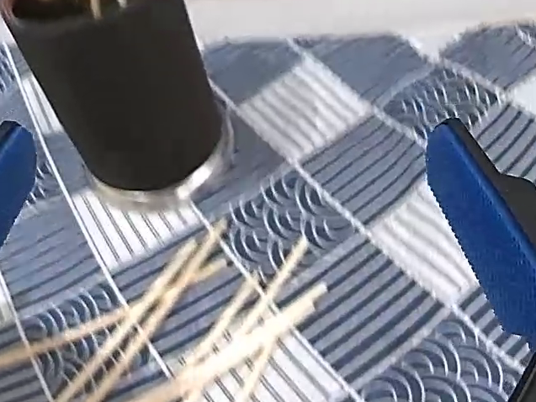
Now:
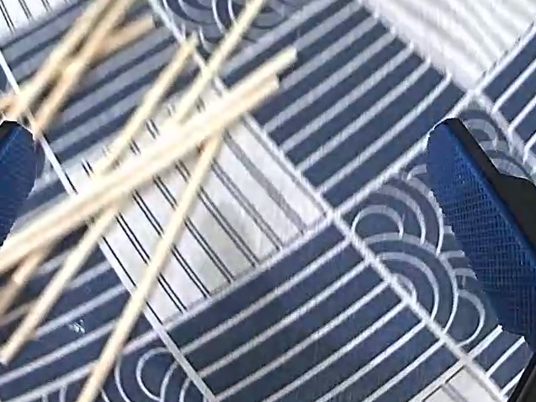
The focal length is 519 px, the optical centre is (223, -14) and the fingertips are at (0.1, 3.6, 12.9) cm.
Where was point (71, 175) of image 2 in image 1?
[170, 366]
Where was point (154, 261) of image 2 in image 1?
out of view
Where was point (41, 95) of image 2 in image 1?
[147, 311]
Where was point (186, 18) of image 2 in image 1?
[249, 260]
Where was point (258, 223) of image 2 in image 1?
[299, 396]
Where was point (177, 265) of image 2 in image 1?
out of view
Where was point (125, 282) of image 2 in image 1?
out of view
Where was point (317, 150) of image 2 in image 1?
[340, 348]
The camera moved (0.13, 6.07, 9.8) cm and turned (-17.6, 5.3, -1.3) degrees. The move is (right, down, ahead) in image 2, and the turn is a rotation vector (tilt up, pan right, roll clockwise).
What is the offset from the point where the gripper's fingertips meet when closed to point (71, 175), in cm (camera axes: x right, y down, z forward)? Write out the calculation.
Same point in image 1: (170, 366)
Lens distortion: noticeable, but triangulation still works here
With the camera's turn undone = (170, 366) rotated by (17.6, -5.3, 1.3) degrees = (126, 162)
Parallax in x = 126 - 71 = 55 px
Pixels from centre = 126 - 223 = -97 px
Depth = (focal length × move right - pixels from centre × move ahead) / parallax = (519 × 0.13 - (-97) × 9.8) / 55 = (67.47 - (-950.6)) / 55 = 1018.07 / 55 = 18.5 cm
Right of the camera ≈ -5.8 cm
Down from the camera ≈ 7.3 cm
From the fingertips = (right, down, depth) - fingertips = (-5.8, 7.3, 18.5) - (0.1, 3.6, 12.9) = (-5.9, 3.7, 5.6) cm
Between the fingers? no
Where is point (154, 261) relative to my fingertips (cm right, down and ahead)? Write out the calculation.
Same point in image 1: out of view, so can't triangulate
Depth by eye ≈ 16.7 cm
Right of the camera ≈ -2.5 cm
Down from the camera ≈ 10.0 cm
From the fingertips = (right, down, depth) - fingertips = (-2.5, 10.0, 16.7) - (0.1, 3.6, 12.9) = (-2.6, 6.4, 3.8) cm
Between the fingers? no
